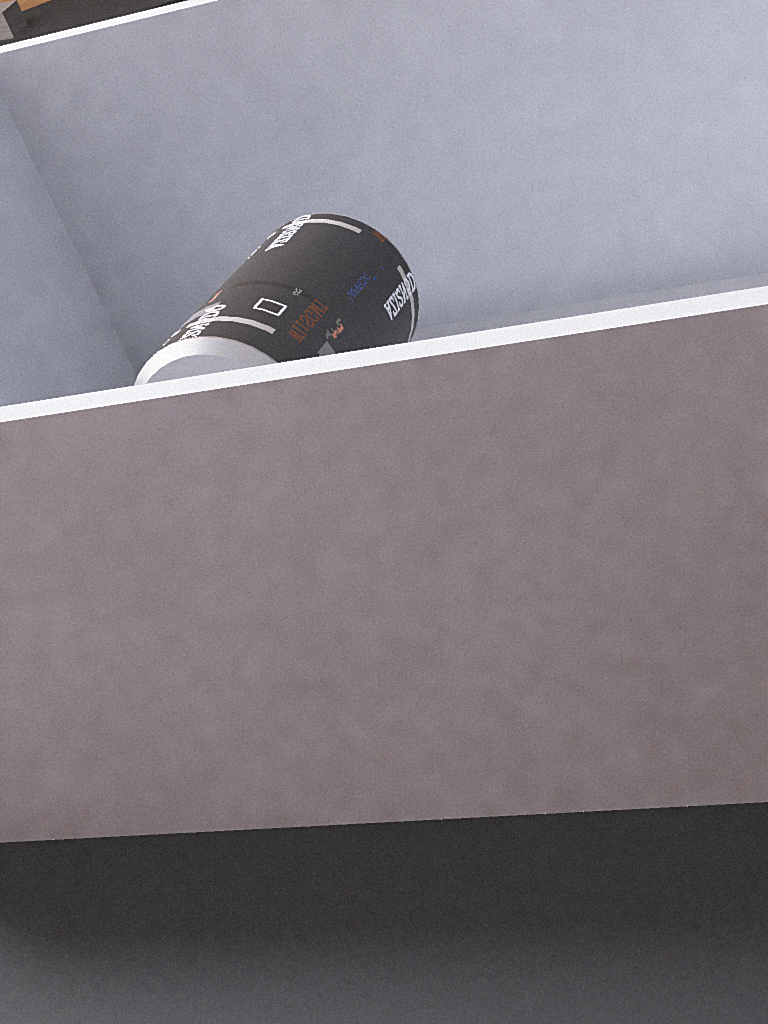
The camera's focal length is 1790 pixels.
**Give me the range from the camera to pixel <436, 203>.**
76.3 centimeters

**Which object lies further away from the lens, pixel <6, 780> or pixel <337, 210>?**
Pixel <337, 210>

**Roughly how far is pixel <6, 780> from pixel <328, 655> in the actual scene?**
14.0 centimeters

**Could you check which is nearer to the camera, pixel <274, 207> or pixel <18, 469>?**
Pixel <18, 469>

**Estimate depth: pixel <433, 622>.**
51.1 centimeters

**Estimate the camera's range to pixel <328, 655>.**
52.9 centimeters

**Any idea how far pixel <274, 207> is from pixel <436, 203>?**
7.3 centimeters

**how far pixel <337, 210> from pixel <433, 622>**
31.2 centimeters

